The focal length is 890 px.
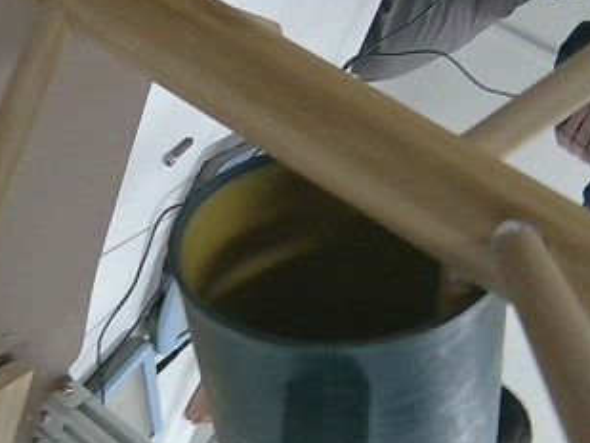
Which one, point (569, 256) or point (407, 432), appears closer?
point (569, 256)

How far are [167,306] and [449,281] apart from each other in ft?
2.881

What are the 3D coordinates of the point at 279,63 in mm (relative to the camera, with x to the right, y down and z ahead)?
(-3, -34, 191)

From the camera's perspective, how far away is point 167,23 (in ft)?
0.646

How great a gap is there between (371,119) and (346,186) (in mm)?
15

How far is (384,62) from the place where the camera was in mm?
1334

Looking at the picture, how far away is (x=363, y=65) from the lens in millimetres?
1347

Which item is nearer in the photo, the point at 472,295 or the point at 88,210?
the point at 472,295

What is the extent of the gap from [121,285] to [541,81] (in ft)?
2.676

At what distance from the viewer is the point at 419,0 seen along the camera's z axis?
4.404 feet

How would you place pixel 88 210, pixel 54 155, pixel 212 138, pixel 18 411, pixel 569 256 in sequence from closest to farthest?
pixel 569 256
pixel 54 155
pixel 88 210
pixel 18 411
pixel 212 138

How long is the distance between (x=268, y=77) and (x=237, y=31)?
1.4cm

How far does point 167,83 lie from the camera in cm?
20.3

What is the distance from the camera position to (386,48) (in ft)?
4.380

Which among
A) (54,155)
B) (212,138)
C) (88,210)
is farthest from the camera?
(212,138)

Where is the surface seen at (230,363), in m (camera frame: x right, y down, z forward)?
(-0.014, 0.031, 0.196)

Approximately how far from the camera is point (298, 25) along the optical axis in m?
1.002

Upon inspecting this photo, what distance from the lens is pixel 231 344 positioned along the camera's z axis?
0.191 m

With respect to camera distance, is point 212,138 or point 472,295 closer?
point 472,295

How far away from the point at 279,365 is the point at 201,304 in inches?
0.89

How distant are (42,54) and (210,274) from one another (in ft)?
0.241

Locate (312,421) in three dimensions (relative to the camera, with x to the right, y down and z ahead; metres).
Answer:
(0.003, 0.041, 0.183)

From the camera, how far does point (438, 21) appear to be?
1344 mm
